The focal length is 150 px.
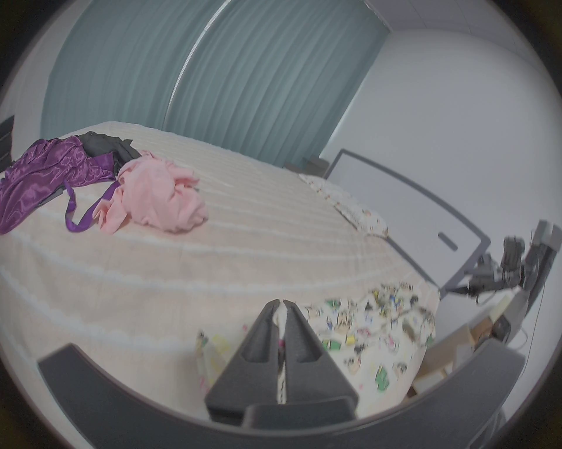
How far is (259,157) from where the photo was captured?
1.510 m

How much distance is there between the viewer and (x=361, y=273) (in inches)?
16.07

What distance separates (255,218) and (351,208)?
65.2 centimetres

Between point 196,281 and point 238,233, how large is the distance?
0.146 m

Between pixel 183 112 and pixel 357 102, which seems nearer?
pixel 183 112

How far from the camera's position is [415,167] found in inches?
32.60

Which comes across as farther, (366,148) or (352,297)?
(366,148)

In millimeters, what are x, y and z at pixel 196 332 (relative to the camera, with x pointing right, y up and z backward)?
(-94, -122, -135)

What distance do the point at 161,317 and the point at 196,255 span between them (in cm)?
11.1

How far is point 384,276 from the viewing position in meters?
0.461

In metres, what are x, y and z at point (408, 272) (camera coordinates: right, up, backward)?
(0.684, -0.254, -0.633)

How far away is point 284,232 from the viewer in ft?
1.329

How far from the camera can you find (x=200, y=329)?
5.51 inches

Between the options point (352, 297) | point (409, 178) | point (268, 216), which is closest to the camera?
point (352, 297)

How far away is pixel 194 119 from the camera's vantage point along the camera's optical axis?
1049mm

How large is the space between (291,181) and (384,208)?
2.381 ft

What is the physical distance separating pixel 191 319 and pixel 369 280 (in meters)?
0.451

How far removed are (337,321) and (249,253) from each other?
0.197 metres

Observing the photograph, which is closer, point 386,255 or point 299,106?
point 386,255

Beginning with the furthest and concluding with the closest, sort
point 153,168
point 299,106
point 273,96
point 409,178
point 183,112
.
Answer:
point 299,106, point 273,96, point 183,112, point 409,178, point 153,168

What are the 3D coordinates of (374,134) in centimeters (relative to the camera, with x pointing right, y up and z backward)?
(87.2, 82.5, -112.8)

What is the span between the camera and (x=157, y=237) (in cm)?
20.8

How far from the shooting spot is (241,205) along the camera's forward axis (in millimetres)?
426
